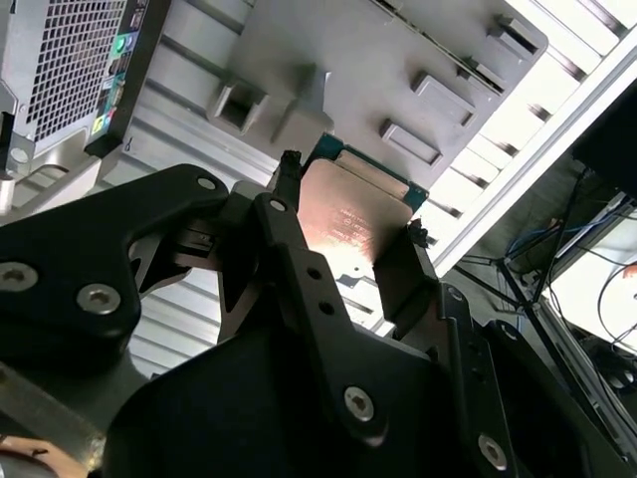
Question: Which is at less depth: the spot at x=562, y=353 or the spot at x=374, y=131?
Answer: spot at x=374, y=131

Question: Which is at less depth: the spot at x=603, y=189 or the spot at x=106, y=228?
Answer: spot at x=106, y=228

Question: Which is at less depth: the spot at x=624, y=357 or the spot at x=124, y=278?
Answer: spot at x=124, y=278

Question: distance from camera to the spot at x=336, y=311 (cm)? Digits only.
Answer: 7.9

